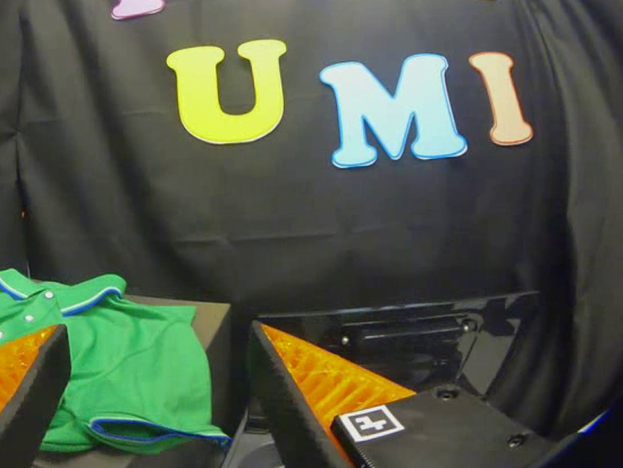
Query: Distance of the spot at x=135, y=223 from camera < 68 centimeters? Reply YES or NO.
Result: NO.
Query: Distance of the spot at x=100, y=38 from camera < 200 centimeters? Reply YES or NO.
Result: YES.
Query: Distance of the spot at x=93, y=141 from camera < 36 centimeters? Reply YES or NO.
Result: NO.
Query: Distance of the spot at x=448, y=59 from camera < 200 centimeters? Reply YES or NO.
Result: YES.
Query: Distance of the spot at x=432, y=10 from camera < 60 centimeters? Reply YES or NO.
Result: NO.
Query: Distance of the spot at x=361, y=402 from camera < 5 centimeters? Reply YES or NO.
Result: NO.
